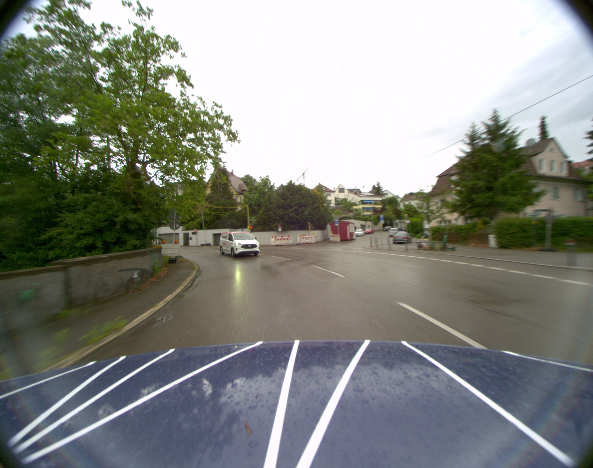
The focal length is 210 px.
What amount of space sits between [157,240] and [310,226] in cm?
2092

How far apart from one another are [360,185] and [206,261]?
23367 mm

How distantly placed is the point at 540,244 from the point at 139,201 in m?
26.9

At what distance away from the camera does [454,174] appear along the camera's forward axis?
27.8m

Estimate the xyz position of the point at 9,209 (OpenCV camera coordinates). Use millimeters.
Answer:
(-14648, -1359, 10593)

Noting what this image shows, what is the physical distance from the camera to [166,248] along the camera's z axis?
53.1ft

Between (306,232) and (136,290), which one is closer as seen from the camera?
(136,290)

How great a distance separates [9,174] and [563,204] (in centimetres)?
4705

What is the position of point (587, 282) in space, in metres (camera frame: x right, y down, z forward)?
(8.00, 1.28, 5.75)

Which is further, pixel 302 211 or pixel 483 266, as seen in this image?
pixel 302 211

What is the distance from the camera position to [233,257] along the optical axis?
1542 cm

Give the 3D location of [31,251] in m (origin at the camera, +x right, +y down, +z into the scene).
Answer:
(-15.37, 0.85, 12.01)

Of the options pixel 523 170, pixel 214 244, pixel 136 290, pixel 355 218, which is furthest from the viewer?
pixel 355 218

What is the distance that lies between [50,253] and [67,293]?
1120cm

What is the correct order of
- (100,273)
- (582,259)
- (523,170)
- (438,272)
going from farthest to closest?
(523,170), (582,259), (438,272), (100,273)

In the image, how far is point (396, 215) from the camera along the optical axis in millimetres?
79919

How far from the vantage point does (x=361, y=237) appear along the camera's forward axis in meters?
38.2

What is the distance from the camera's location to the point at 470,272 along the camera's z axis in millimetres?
7499

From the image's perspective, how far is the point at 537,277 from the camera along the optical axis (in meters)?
6.54

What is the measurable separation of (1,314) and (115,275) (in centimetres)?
219

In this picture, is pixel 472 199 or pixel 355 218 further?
pixel 355 218

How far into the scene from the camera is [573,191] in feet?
80.0

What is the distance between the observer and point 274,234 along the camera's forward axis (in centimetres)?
3092
